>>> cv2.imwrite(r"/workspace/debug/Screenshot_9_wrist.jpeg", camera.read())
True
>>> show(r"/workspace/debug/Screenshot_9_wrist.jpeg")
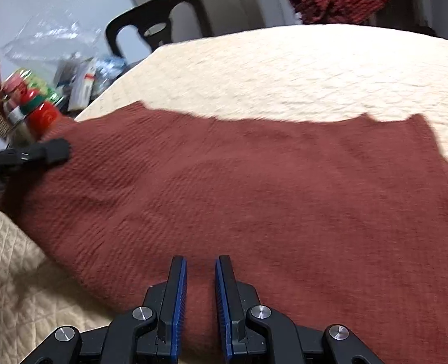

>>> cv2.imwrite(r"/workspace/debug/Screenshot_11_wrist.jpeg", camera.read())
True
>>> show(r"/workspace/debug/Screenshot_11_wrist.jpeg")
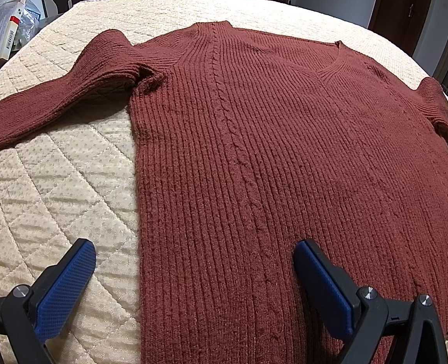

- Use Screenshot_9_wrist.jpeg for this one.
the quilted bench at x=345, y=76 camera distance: 10.7 inches
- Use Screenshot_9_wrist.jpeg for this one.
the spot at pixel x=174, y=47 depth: 23.7 inches
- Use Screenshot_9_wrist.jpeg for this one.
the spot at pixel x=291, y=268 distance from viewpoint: 4.7 inches
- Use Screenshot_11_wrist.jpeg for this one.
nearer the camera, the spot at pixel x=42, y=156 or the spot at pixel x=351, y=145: the spot at pixel x=42, y=156
